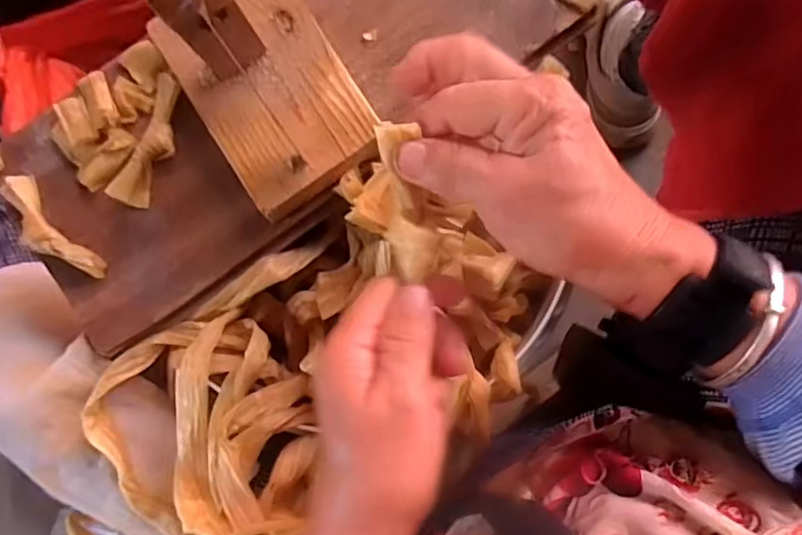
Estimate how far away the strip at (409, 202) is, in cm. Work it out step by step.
Edges: (393, 123), (419, 284)
True size: about 7.3 cm
Size in pixels = sqrt((419 - 393)^2 + (284 - 123)^2) = 163 px
Focal length: about 590 px
Depth = focal length * true size / size in pixels = 590 * 7.3 / 163 = 26.4 cm
